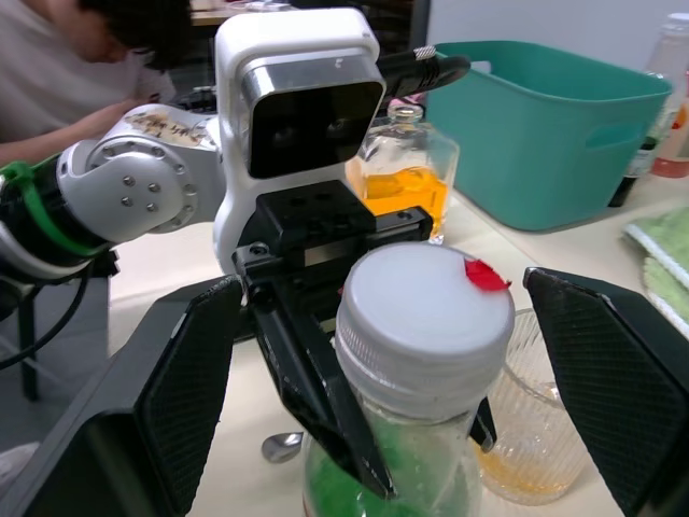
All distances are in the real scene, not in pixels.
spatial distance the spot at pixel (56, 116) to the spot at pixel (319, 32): 97.1 centimetres.
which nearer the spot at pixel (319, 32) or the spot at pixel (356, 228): The spot at pixel (319, 32).
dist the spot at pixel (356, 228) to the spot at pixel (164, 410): 9.7 centimetres.
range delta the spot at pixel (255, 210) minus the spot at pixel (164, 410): 9.7 centimetres.
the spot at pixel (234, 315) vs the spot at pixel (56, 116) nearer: The spot at pixel (234, 315).
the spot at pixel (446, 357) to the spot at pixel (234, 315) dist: 4.6 centimetres.
